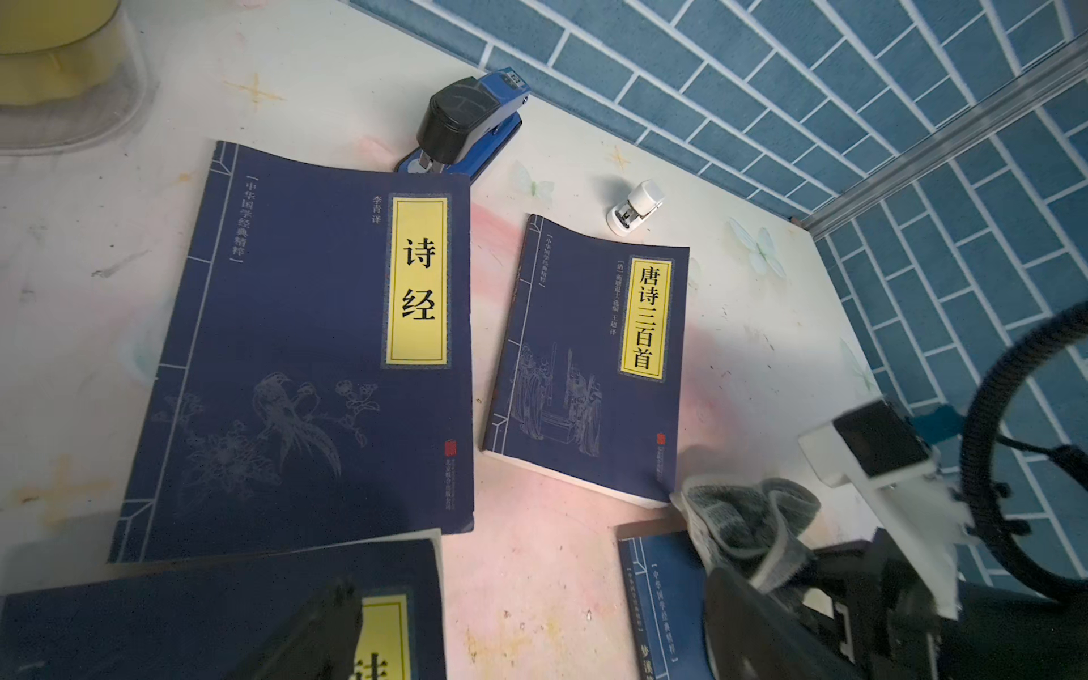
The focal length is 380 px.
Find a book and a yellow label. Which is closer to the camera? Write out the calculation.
Book: pixel (583, 419), depth ≈ 25.0 cm
Yellow label: pixel (651, 272), depth ≈ 29.6 cm
Comparison: 25.0 < 29.6
Closer to the camera: book
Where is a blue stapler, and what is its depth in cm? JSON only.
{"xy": [470, 123], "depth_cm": 21.8}
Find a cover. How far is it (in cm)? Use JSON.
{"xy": [179, 624], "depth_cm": 11.0}
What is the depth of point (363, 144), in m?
0.248
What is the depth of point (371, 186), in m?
0.211
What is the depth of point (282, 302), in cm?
18.0
